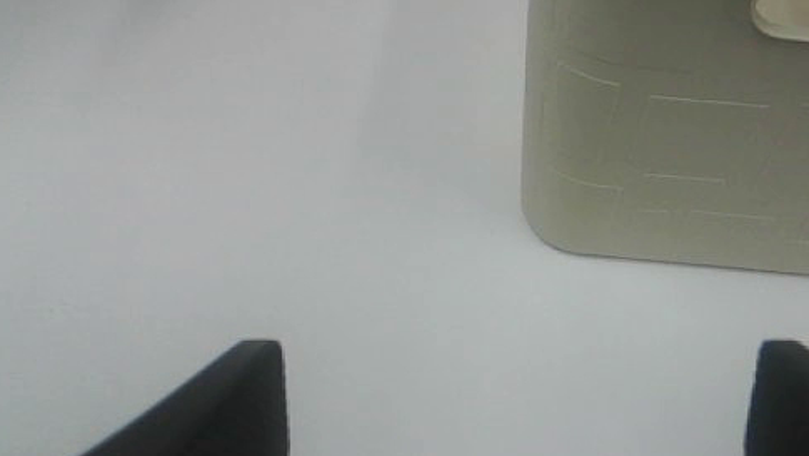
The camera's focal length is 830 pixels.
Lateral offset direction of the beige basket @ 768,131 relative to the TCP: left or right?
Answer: Right, I think.
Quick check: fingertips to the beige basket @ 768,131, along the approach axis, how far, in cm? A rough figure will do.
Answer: The beige basket @ 768,131: 21 centimeters.
